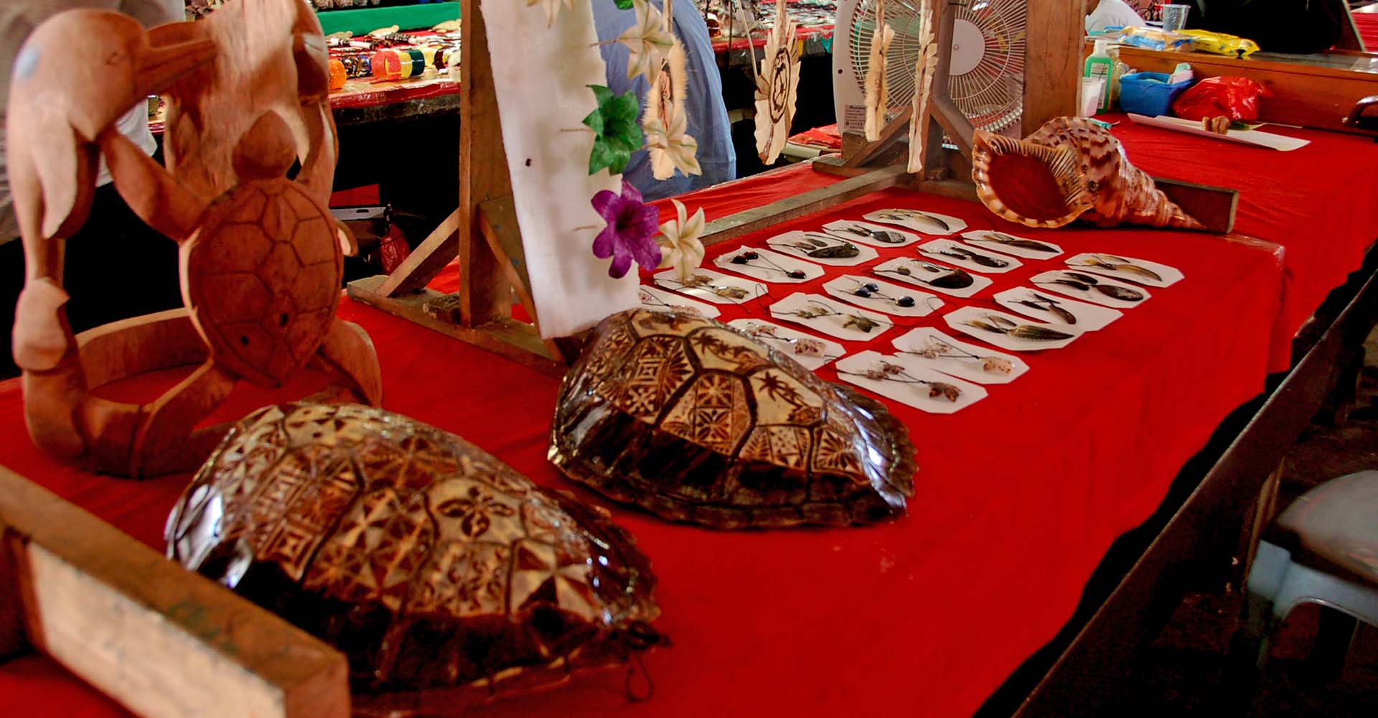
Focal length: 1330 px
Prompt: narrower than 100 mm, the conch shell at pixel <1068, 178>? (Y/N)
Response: N

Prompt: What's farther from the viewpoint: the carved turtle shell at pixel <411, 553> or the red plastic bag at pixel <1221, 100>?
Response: the red plastic bag

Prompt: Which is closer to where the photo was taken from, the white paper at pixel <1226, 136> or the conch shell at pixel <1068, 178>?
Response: the conch shell

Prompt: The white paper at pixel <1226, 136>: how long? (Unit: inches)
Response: 13 in

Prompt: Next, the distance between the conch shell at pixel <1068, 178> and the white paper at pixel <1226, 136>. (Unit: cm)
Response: 75 cm

